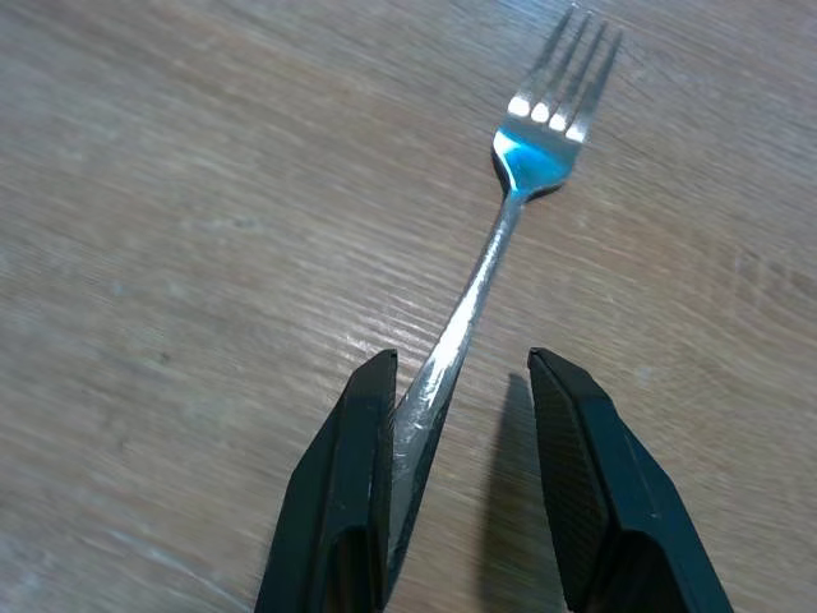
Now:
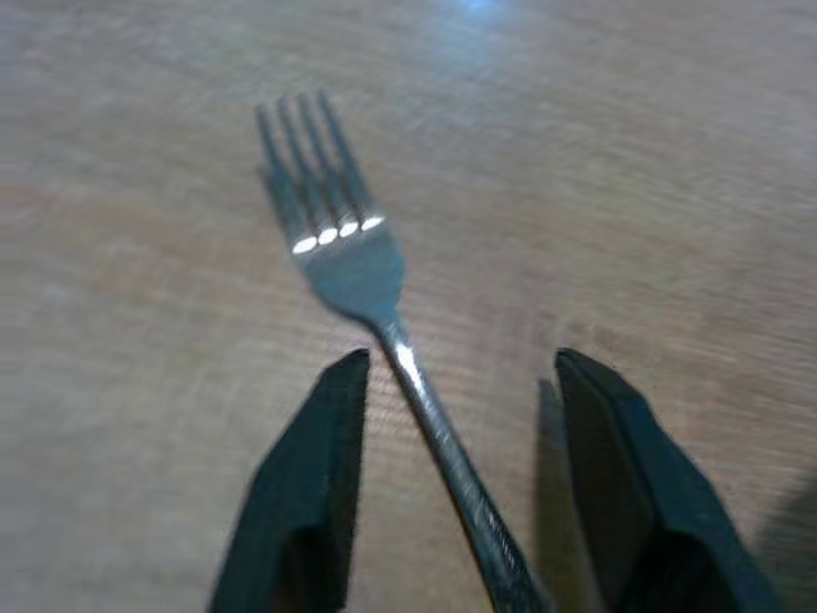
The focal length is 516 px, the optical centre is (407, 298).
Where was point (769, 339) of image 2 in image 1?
out of view
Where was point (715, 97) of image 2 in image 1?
out of view
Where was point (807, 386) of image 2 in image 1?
out of view
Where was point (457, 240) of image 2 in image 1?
[685, 174]
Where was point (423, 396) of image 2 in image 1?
moved
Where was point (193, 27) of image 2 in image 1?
out of view
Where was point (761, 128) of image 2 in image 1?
out of view
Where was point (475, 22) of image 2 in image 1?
out of view
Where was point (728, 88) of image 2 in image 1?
out of view
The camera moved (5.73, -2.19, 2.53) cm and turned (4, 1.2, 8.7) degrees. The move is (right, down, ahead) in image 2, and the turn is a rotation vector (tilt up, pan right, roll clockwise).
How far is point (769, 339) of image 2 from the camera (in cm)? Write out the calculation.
In image 1: out of view, so can't triangulate
Estimated depth ≈ 12.2 cm
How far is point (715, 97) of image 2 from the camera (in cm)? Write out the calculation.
In image 1: out of view, so can't triangulate
Estimated depth ≈ 15.8 cm
